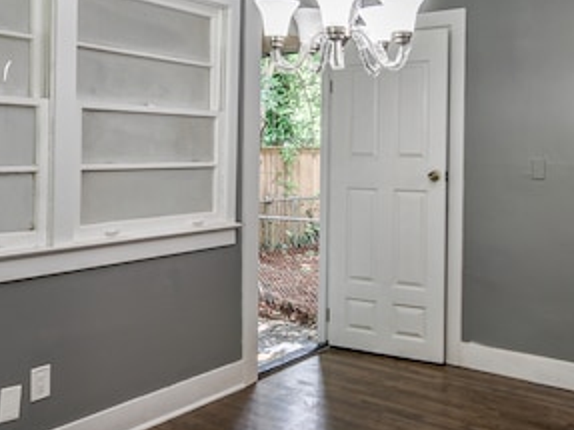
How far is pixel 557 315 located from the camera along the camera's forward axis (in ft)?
11.7

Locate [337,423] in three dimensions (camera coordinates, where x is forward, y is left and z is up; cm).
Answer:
(315, -24, -97)

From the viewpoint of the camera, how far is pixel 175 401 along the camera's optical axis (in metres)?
3.26

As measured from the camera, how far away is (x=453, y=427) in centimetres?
309

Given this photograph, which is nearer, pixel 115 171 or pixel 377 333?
pixel 115 171

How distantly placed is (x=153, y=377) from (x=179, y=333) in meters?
0.24

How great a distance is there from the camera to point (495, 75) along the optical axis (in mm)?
3681

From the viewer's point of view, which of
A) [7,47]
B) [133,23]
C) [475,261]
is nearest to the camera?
[7,47]

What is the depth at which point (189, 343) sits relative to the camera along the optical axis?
3.34 m

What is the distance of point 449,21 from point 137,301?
2392 millimetres

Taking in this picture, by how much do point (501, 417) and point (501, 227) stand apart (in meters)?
1.07

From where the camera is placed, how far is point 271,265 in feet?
23.0

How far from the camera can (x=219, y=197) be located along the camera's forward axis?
3.49 m

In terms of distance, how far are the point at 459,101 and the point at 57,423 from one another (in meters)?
2.69

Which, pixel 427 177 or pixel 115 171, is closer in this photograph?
pixel 115 171

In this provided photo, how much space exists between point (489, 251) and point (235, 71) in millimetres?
1793

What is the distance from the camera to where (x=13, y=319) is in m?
2.62

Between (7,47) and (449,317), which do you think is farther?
(449,317)

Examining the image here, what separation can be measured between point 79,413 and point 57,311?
46cm

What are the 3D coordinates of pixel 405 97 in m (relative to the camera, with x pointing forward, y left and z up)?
(3.98, -0.74, 0.74)

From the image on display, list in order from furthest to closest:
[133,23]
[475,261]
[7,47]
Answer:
[475,261], [133,23], [7,47]

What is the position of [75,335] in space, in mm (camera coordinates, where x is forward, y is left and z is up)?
(2839, 885, -495)

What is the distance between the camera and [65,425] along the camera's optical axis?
2820 mm
